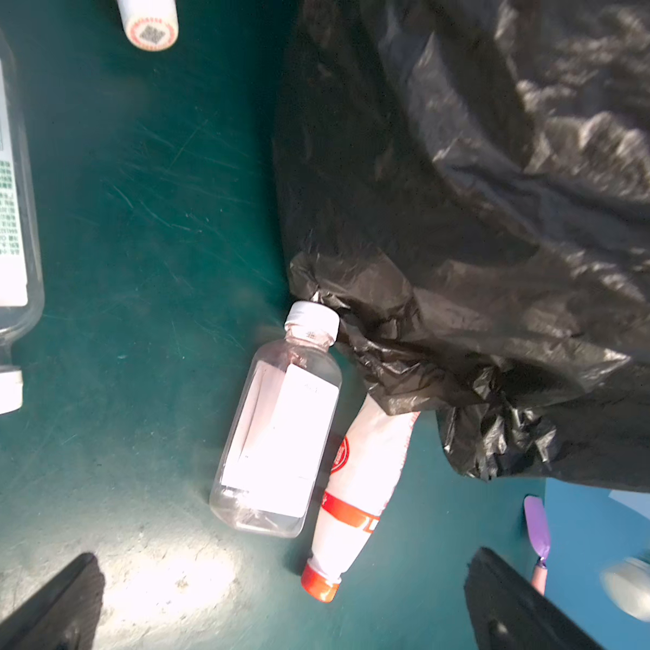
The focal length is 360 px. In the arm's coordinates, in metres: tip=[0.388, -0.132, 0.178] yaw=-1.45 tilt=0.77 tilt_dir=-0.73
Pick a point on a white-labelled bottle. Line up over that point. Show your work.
White-labelled bottle: pixel (277, 439)
Going straight down, the gripper lands at: (121, 441)
Gap right in the picture ≈ 0.089 m
Gap up in the picture ≈ -0.004 m
Picture right, in the arm's axes = (cos(yaw), sin(yaw)) = (cos(-1.45), sin(-1.45)) = (0.121, -0.993)
Picture up, in the arm's axes = (-sin(yaw), cos(yaw)) = (0.993, 0.121)
Move = gap right × picture right + gap up × picture up = 0.089 × (0.121, -0.993) + (-0.004) × (0.993, 0.121) = (0.007, -0.089) m
Goal = tip + move = (0.388, -0.132) + (0.007, -0.089) = (0.395, -0.221) m
Distance to move = √(0.007² + (-0.089)²) = 0.089 m
Lined up already (within 0.02 m)? 0.089 ≥ 0.02, so no
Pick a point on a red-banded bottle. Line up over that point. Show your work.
Red-banded bottle: pixel (361, 489)
Going straight down, the gripper lands at: (121, 441)
Gap right in the picture ≈ 0.172 m
Gap up in the picture ≈ -0.051 m
Picture right, in the arm's axes = (cos(yaw), sin(yaw)) = (cos(-1.45), sin(-1.45)) = (0.121, -0.993)
Picture up, in the arm's axes = (-sin(yaw), cos(yaw)) = (0.993, 0.121)
Move = gap right × picture right + gap up × picture up = 0.172 × (0.121, -0.993) + (-0.051) × (0.993, 0.121) = (-0.030, -0.177) m
Goal = tip + move = (0.388, -0.132) + (-0.030, -0.177) = (0.358, -0.309) m
Distance to move = √((-0.030)² + (-0.177)²) = 0.180 m
Lined up already (within 0.02 m)? 0.180 ≥ 0.02, so no
